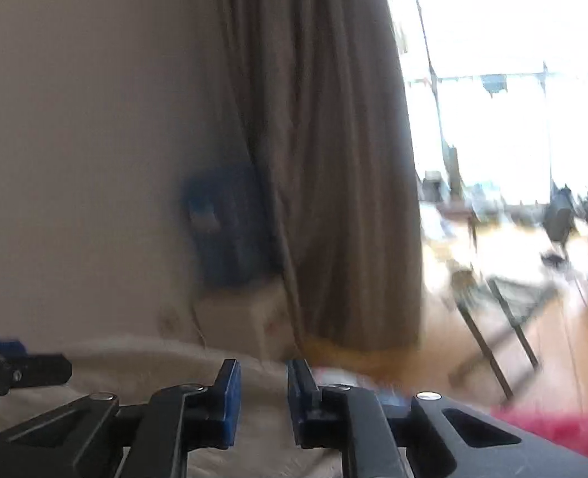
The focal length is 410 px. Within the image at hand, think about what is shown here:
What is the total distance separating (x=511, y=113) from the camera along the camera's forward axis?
229.8cm

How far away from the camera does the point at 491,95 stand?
2.319m

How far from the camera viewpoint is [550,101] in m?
2.155

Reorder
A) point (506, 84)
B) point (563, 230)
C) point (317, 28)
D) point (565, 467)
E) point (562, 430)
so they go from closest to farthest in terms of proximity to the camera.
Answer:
point (565, 467)
point (562, 430)
point (317, 28)
point (563, 230)
point (506, 84)

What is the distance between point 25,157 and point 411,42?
225.6cm

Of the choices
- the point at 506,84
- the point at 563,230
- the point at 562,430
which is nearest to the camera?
the point at 562,430

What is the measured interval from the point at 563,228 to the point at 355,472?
200.5 cm

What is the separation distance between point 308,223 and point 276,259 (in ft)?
0.528

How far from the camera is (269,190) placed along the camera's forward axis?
4.267 feet

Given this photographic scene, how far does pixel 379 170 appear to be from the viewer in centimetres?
124.1

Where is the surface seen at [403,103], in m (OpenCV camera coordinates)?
(0.327, -0.404, 1.159)

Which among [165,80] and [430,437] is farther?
[165,80]

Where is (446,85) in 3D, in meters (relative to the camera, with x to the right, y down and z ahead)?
(0.977, -0.984, 2.410)

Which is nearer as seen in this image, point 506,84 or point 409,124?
point 409,124

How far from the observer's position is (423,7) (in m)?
2.276

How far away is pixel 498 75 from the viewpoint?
88.70 inches

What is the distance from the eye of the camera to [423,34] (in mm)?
2265

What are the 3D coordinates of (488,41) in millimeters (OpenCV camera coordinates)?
(1236, -1255, 2203)

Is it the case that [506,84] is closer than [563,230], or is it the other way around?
[563,230]

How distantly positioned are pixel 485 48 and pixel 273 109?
1.805m

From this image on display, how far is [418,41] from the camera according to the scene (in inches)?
90.28

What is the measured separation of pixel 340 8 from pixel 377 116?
34.9cm

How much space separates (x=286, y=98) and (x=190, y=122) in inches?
13.90
